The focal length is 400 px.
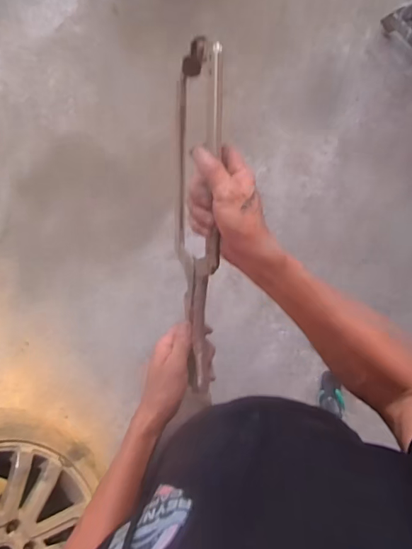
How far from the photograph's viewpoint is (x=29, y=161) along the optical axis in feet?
5.307

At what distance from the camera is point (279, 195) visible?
64.42 inches

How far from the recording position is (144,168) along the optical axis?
1.617m

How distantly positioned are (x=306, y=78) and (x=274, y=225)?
651mm

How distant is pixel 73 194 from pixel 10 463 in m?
0.973

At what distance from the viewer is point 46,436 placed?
1.152 m

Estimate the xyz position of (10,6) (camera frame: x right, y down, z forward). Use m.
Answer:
(-0.874, -1.200, 1.782)

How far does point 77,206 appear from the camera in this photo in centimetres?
158.1

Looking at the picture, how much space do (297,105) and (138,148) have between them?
2.272 feet

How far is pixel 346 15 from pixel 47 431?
1.997m

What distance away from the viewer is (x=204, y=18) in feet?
5.751

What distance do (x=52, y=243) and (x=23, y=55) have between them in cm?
82.2

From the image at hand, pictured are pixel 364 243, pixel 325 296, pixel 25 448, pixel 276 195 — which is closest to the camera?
pixel 325 296

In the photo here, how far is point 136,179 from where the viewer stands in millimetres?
1618

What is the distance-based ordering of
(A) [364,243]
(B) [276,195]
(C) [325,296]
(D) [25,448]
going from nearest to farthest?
(C) [325,296]
(D) [25,448]
(A) [364,243]
(B) [276,195]

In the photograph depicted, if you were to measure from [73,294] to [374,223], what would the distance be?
3.820ft

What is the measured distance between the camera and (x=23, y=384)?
1434mm

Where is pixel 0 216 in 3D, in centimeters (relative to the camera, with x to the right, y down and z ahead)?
(-82.5, -23.1, 160.0)

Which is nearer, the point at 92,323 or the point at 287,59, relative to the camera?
the point at 92,323

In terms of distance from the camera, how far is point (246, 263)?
437 mm

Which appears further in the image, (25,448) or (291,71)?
(291,71)

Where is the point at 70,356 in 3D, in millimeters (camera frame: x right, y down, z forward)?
(-495, 299, 1456)

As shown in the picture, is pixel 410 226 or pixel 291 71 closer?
pixel 410 226
